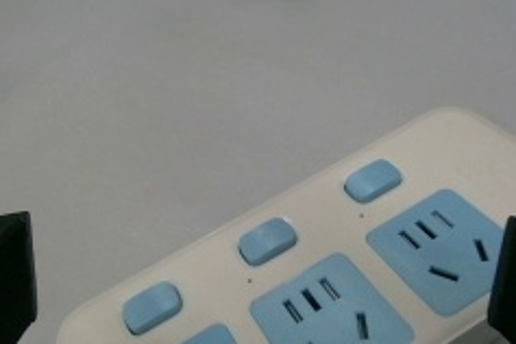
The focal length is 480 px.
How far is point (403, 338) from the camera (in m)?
0.125
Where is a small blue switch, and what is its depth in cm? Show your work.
Pixel: (153, 305)
Opposite edges: (124, 322), (177, 292)
Apparent size = √((177 - 124)² + (322 - 292)²) = 61 px
Actual size ≈ 1.9 cm
Depth = focal length × actual size / apparent size = 480 × 1.9 / 61 = 15.0 cm
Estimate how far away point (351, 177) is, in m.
0.164
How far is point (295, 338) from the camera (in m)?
0.132
